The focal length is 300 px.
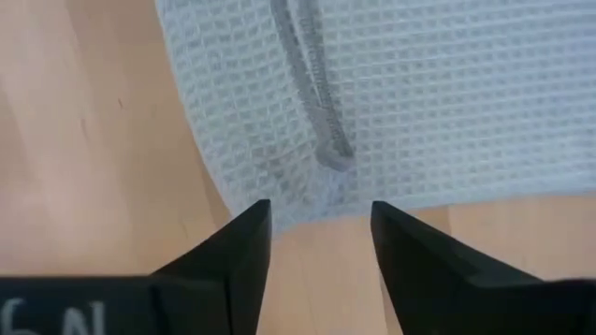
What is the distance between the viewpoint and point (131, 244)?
0.178 meters

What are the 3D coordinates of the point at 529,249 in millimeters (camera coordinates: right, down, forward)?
(141, 50, 184)

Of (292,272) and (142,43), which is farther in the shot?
(292,272)

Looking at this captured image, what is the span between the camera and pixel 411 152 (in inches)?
6.77

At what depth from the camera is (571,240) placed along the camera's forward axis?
7.22 inches

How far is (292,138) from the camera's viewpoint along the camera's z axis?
166mm

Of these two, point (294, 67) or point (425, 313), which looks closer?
point (425, 313)

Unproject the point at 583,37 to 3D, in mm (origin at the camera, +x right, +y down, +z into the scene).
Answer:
(153, -70, 163)

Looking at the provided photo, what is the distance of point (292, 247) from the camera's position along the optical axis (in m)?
0.180

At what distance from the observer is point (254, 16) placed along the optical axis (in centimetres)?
15.5

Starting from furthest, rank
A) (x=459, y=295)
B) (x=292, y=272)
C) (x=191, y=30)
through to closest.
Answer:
(x=292, y=272)
(x=191, y=30)
(x=459, y=295)

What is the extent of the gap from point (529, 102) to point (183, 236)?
21.0 centimetres

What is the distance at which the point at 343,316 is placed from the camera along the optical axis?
0.620 ft

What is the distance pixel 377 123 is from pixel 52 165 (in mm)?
183

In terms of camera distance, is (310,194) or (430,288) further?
(310,194)

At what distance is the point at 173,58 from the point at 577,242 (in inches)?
10.19

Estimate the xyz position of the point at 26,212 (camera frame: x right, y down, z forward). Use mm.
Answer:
(-157, 26, 174)

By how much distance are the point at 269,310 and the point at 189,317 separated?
0.161 meters

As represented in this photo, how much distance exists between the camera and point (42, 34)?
15.7 centimetres

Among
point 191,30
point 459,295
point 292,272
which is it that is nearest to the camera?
point 459,295

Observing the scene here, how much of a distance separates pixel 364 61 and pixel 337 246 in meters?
0.106

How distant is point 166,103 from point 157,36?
35 millimetres

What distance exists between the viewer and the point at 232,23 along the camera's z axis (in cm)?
15.7
